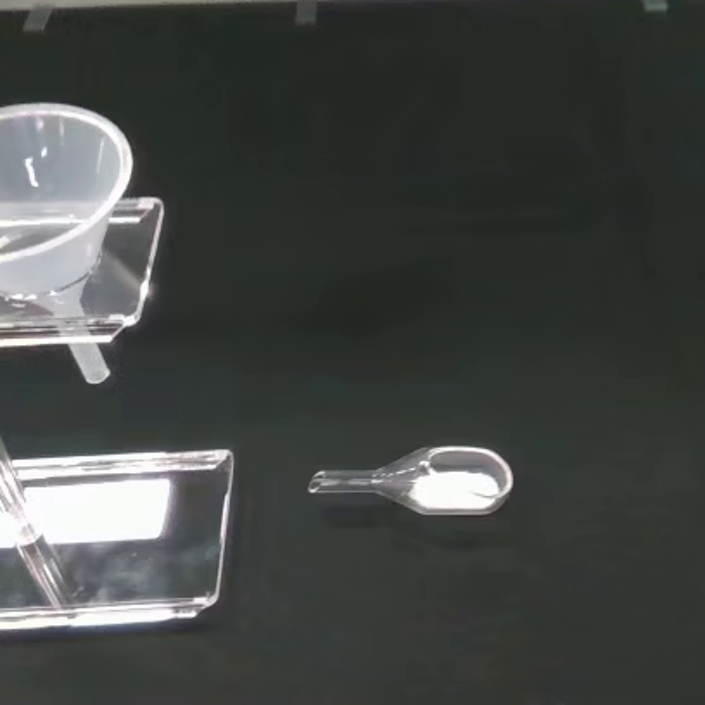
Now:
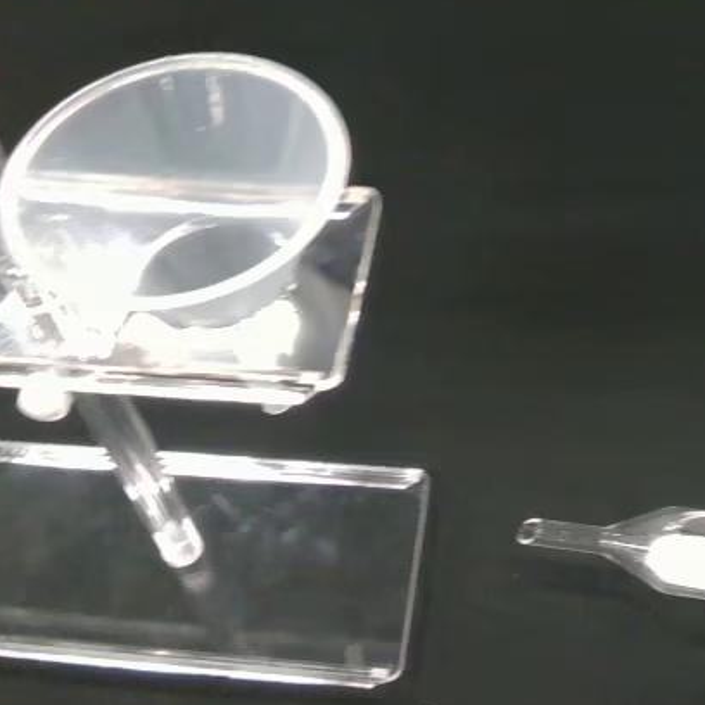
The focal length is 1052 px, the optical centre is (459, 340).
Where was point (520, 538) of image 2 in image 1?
[310, 488]
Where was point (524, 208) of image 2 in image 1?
[304, 251]
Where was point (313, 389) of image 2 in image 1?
[118, 327]
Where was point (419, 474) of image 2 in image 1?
[225, 453]
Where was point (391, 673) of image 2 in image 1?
[209, 598]
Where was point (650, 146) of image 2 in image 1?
[403, 198]
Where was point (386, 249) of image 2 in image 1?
[189, 291]
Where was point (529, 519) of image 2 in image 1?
[317, 473]
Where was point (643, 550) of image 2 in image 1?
[408, 485]
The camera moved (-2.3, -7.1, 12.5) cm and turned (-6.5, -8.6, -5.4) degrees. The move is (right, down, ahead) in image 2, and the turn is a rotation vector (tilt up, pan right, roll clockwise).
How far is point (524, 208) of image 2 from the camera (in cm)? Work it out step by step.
In image 1: (304, 251)
Lens distortion: small
Without the rotation = (304, 251) rotated by (6.5, 8.6, 5.4) degrees = (476, 124)
Disparity in y = 124 - 208 = -84 px
Pixels from centre = 124 - 340 = -216 px
Depth = (focal length * move down - pixels from centre * move ahead) / disparity = (1052 * (-7.1) - (-216) * 12.5) / (-84) = (-7469.2 - (-2700)) / (-84) = -4769.2 / (-84) = 56.8 cm
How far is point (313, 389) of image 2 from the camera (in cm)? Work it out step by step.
In image 1: (118, 327)
Lens distortion: small
Without the rotation = (118, 327) rotated by (6.5, 8.6, 5.4) degrees = (291, 186)
Disparity in y = 186 - 389 = -203 px
Pixels from centre = 186 - 340 = -154 px
Depth = (focal length * move down - pixels from centre * move ahead) / disparity = (1052 * (-7.1) - (-154) * 12.5) / (-203) = (-7469.2 - (-1925)) / (-203) = -5544.2 / (-203) = 27.3 cm
